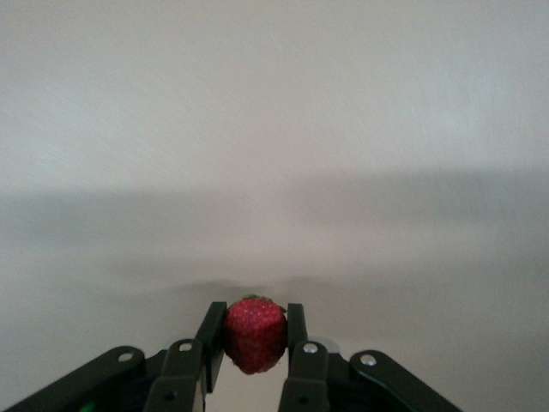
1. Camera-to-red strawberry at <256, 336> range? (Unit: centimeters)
13.9
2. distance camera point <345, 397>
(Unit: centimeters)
10.7
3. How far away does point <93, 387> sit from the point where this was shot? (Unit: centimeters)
9.4
